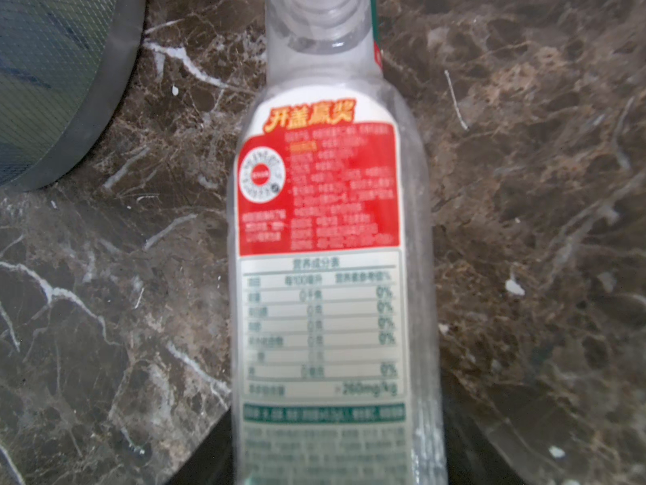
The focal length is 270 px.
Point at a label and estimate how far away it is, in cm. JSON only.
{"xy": [322, 376], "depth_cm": 6.1}
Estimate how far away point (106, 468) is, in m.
0.159
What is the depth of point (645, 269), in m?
0.096
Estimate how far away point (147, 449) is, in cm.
15.2
